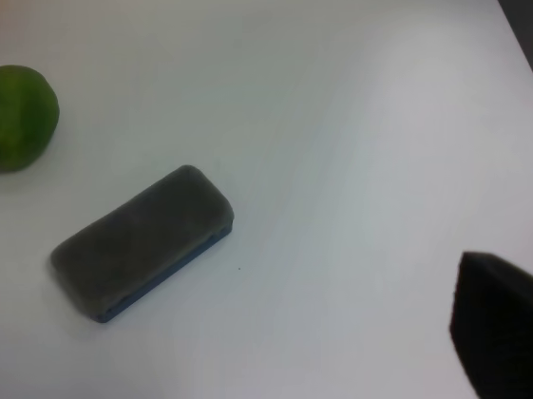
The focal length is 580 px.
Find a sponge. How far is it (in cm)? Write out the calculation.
Location: (142, 240)
Opposite edges: (66, 296), (215, 187)
Span in the image = sqrt((215 - 66)**2 + (296 - 187)**2) = 185 px
True span ~ 10.0 cm
Distance from the camera = focal length * true span / span in the image = 580 * 10.0 / 185 = 31.4 cm
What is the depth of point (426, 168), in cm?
36.9
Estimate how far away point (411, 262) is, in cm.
33.5
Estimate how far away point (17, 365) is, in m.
0.295
